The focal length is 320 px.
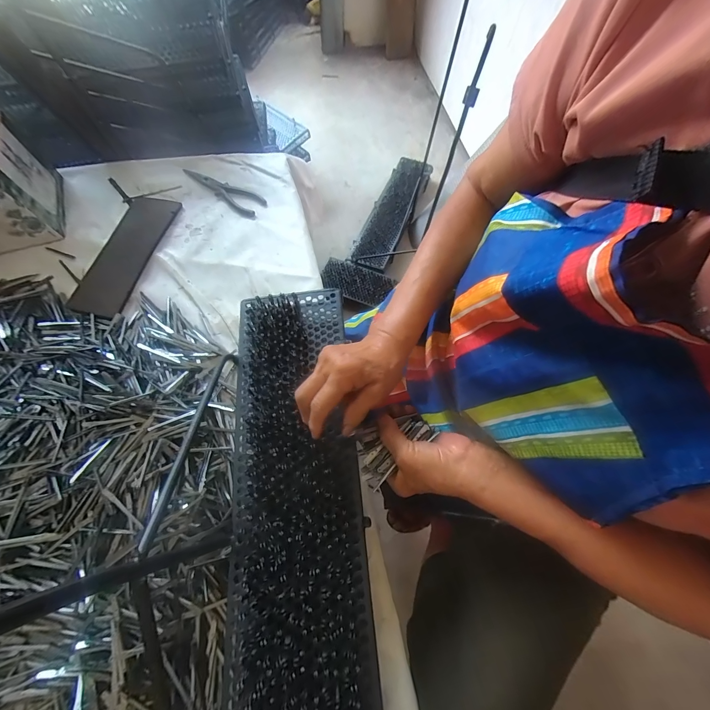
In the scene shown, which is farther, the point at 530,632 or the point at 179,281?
the point at 179,281

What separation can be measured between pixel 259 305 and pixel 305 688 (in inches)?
16.18

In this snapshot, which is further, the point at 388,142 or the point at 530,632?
the point at 388,142

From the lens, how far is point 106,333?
501 mm

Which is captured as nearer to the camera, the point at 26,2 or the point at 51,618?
the point at 51,618

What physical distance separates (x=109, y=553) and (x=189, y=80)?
0.783 meters

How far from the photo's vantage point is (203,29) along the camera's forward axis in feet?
1.912

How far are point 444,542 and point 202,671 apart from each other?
0.351 meters

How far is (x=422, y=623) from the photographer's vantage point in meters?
0.398

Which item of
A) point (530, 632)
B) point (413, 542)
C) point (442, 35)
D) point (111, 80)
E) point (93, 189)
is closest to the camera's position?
point (530, 632)

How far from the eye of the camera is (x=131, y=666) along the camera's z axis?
1.062ft

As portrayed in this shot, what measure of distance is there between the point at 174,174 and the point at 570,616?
94.5cm

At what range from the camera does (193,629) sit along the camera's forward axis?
0.344 metres

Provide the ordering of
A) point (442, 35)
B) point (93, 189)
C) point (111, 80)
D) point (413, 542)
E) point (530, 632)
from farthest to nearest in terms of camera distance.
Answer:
point (442, 35) → point (413, 542) → point (93, 189) → point (111, 80) → point (530, 632)

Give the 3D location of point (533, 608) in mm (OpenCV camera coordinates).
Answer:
(204, 289, 369)

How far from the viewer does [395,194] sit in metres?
1.280

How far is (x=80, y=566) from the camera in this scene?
0.360m

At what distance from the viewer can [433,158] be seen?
1375mm

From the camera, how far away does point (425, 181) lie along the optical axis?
4.459 feet

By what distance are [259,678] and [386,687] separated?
14.9 centimetres

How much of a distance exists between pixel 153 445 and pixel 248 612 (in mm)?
227

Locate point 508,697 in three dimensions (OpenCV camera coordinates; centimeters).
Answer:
(15.5, 34.5, 32.5)

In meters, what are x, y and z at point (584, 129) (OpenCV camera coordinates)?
(0.140, -0.138, 0.195)
